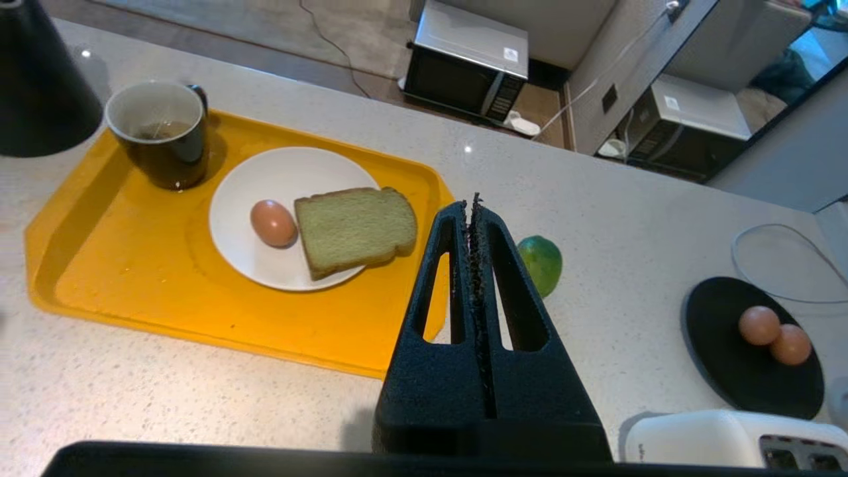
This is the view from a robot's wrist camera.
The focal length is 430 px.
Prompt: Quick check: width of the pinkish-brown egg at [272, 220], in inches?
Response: 2.2in

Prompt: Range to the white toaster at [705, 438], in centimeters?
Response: I'd say 35.9cm.

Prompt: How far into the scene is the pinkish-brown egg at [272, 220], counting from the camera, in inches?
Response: Depth: 18.2in.

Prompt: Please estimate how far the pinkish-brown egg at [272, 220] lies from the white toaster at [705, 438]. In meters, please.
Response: It's about 0.457m.

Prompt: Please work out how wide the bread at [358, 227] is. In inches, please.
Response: Around 5.2in across.

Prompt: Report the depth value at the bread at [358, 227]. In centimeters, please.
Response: 49.0cm, roughly.

